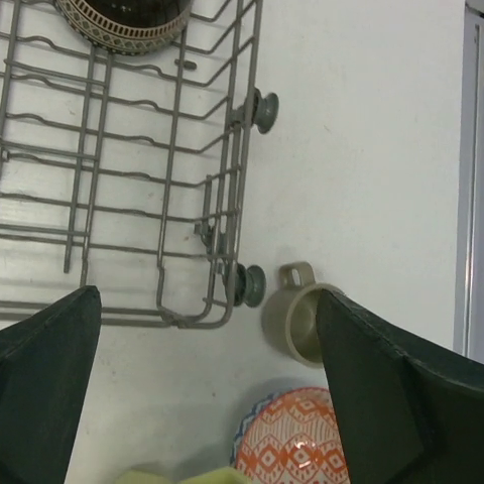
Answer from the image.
<question>Relative to where the dish rack located at (19, 161) is in the frame, is the dark glossy bowl located at (129, 25) up or down?</question>
<answer>up</answer>
<question>With the dish rack located at (19, 161) as the reference, is the dark glossy bowl located at (129, 25) to its left or right in the image?</question>
<answer>right</answer>
